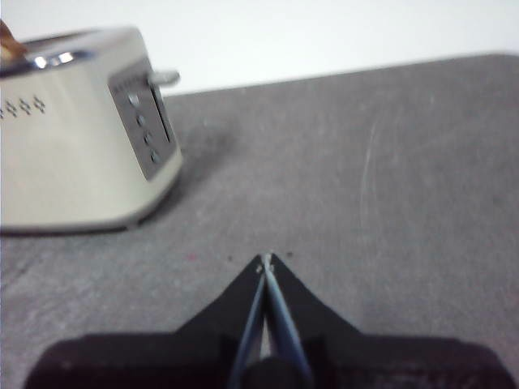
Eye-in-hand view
The toaster: still ahead of the fingertips after they advance 13 centimetres in the direction they face? Reply YES or NO. -> YES
The toaster, left or right of the fingertips, and how much? Use centimetres. Round it. Say it as you would aloud. -> sixteen centimetres to the left
